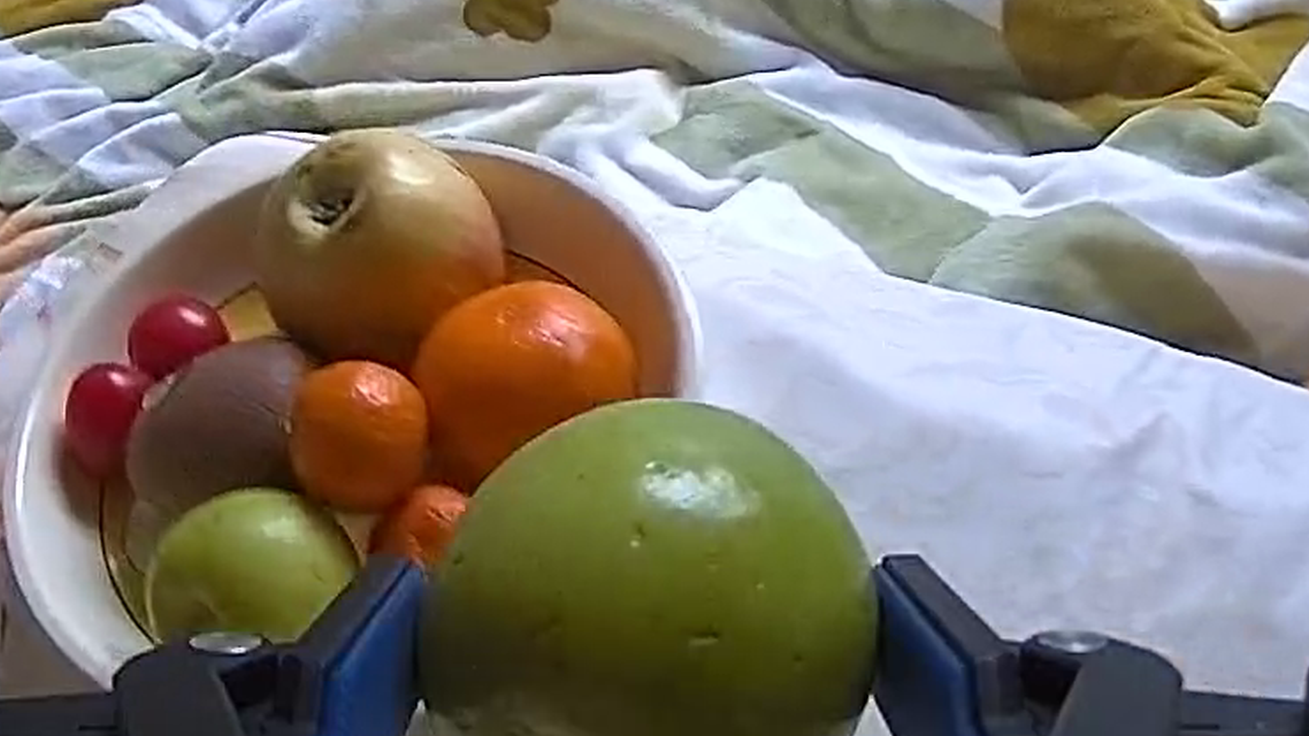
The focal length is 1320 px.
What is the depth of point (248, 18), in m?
0.864
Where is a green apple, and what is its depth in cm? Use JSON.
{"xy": [644, 653], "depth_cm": 11.6}
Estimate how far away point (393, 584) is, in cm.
12.7
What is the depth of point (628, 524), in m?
0.121
